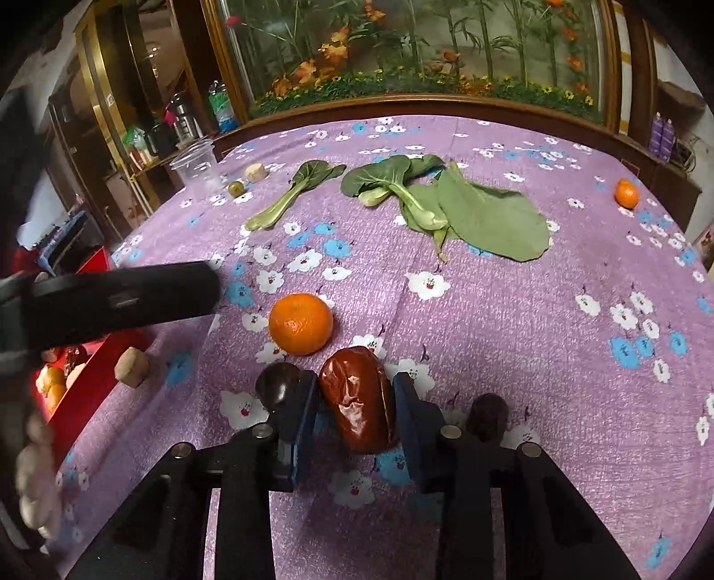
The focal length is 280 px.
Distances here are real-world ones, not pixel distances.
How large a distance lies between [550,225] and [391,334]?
18.4cm

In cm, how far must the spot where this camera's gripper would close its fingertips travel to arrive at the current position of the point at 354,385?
2.2

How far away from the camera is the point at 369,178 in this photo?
0.264 meters

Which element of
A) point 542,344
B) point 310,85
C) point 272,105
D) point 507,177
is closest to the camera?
point 542,344

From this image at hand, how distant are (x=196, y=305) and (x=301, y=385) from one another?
2.09 inches

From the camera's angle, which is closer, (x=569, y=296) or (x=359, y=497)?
(x=359, y=497)

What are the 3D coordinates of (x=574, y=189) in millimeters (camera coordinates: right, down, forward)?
(271, -144, 229)

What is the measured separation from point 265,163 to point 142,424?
0.421m

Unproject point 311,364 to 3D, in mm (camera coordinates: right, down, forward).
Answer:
(-22, 31, 146)

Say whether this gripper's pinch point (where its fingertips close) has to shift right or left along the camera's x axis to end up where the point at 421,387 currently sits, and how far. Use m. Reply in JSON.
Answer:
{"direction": "right", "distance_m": 0.033}

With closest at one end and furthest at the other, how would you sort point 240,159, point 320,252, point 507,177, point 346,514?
1. point 346,514
2. point 320,252
3. point 507,177
4. point 240,159

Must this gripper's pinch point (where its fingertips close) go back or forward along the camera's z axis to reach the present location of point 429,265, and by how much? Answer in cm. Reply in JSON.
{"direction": "forward", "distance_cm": 4.9}

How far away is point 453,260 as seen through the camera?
0.587ft

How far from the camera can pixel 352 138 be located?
1.359 feet

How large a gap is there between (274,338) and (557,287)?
0.185 meters

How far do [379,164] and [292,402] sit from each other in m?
0.284

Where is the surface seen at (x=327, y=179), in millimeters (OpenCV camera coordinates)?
(-30, -152, 299)

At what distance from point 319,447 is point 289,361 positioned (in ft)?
0.174

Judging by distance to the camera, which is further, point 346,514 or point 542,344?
point 542,344

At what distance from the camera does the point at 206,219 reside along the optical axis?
303 mm

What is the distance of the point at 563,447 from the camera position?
0.089 m

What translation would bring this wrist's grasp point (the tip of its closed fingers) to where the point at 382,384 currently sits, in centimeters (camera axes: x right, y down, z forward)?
(1.1, -0.5, -1.8)

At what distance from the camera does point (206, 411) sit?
0.134m

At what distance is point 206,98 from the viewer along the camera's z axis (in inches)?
39.39

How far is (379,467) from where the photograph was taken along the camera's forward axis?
10.6 cm

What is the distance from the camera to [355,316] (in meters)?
0.162

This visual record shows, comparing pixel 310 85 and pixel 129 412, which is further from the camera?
pixel 310 85
